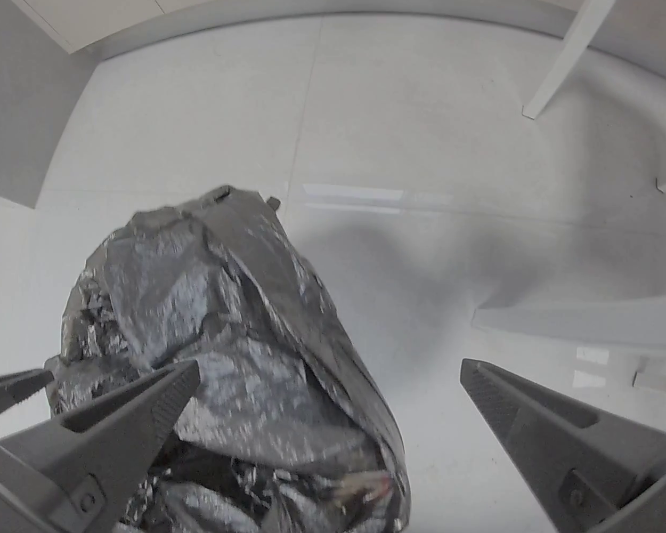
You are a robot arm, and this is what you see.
* **depth reading for the point at [382, 69]:** 429 mm
* **spatial distance the point at [280, 87] to the point at [159, 154]:** 282 mm
* **viewer distance to the point at [413, 417]:** 356 mm
* **camera depth of the point at [159, 154]:** 470 mm
